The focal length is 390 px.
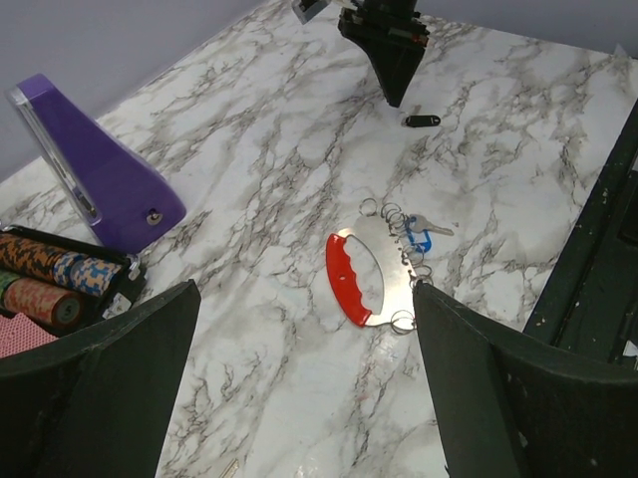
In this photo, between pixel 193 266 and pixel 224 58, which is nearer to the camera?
pixel 193 266

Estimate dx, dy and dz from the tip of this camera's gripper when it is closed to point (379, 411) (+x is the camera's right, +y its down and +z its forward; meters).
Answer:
(0.057, 0.129, 0.192)

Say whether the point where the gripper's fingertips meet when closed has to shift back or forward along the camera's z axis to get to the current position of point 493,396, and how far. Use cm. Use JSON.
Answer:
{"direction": "back", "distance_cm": 6.8}

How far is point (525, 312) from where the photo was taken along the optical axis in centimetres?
37.6

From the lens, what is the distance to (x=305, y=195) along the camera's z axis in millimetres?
496

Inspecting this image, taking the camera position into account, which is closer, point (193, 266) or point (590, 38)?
point (193, 266)

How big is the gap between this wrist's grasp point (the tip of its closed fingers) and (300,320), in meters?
0.259

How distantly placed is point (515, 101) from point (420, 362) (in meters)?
0.411

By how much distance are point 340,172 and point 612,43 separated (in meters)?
0.508

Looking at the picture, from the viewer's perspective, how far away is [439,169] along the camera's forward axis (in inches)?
19.42

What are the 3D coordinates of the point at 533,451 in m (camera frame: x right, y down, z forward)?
(0.037, 0.036, 0.067)

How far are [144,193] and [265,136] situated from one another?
20.1 cm

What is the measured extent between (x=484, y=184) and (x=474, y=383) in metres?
0.426

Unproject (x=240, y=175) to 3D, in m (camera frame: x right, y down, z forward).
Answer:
(-0.110, -0.092, 0.531)

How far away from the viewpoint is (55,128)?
0.357 m

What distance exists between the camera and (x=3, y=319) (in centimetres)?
41.0

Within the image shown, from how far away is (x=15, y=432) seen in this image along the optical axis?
6.2 cm

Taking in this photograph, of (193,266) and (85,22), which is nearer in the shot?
(193,266)

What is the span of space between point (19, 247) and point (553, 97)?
713 millimetres

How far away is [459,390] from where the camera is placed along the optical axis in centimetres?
10.2

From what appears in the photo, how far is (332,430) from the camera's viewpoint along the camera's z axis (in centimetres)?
33.7

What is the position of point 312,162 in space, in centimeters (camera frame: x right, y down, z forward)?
(-1.2, -10.9, 52.8)

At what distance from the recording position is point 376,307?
39.8 cm

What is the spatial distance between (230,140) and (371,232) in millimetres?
268

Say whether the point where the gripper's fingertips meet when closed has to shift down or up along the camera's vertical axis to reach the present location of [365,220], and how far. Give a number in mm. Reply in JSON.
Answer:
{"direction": "up", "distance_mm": 46}

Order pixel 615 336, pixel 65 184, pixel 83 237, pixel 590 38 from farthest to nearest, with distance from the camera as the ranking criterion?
pixel 590 38 > pixel 83 237 > pixel 65 184 > pixel 615 336

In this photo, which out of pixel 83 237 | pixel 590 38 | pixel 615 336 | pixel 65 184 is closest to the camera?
pixel 615 336
